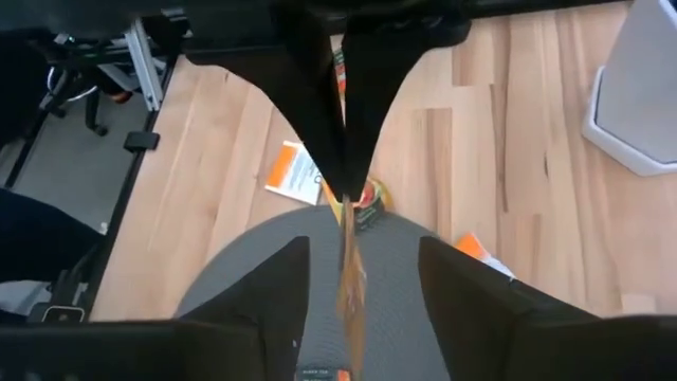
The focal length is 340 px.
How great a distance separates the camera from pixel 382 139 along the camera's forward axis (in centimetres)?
40.4

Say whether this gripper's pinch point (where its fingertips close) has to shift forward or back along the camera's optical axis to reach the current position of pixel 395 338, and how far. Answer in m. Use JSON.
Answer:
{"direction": "forward", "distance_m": 0.212}

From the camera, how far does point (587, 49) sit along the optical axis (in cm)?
37.6

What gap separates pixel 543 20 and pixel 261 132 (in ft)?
1.215

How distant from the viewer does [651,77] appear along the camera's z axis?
0.814 ft

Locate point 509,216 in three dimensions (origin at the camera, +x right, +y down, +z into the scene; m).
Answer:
(0.170, 0.023, 0.335)

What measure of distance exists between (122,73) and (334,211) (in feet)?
4.075

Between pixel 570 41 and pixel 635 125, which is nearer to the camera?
pixel 635 125

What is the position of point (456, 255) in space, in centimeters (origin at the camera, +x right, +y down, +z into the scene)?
(3.2, 1.7, 9.0)

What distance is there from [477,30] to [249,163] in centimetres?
33.2

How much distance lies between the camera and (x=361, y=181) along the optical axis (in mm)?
129

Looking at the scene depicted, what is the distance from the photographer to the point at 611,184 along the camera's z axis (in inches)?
12.63

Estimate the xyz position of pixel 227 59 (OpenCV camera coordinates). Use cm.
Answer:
(-2.8, -3.4, 8.8)

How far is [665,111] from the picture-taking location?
0.254 m

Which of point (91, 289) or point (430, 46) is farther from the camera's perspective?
point (91, 289)

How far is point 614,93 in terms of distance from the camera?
294 mm

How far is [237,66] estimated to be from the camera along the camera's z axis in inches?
3.57

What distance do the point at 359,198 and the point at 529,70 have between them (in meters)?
0.355

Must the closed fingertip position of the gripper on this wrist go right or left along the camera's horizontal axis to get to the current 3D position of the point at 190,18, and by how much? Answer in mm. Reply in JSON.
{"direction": "left", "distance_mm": 47}

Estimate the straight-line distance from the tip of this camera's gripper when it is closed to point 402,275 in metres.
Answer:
0.245

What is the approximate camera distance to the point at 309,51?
0.327ft

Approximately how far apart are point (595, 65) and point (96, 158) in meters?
2.013

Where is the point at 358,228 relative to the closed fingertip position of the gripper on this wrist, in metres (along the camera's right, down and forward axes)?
(0.014, 0.020, 0.260)

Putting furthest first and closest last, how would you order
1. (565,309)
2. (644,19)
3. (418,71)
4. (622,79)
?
(418,71), (622,79), (644,19), (565,309)

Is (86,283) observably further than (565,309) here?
Yes

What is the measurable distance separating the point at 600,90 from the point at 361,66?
338mm

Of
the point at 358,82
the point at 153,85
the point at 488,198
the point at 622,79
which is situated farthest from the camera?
the point at 153,85
